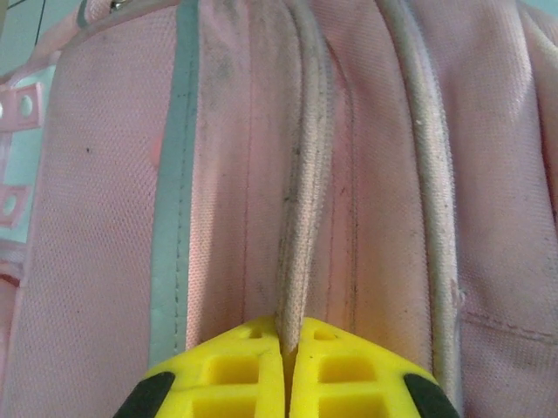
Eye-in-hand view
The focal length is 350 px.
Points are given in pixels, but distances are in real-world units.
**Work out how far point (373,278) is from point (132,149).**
roughly 9.9 centimeters

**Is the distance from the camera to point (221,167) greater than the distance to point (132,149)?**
No

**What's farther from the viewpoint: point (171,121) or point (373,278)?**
Point (171,121) is further away.

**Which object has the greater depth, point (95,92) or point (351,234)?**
Point (95,92) is deeper.

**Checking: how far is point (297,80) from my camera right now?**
I'd say 9.0 centimeters.

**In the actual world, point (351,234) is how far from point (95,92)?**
I get 12.1 centimeters.

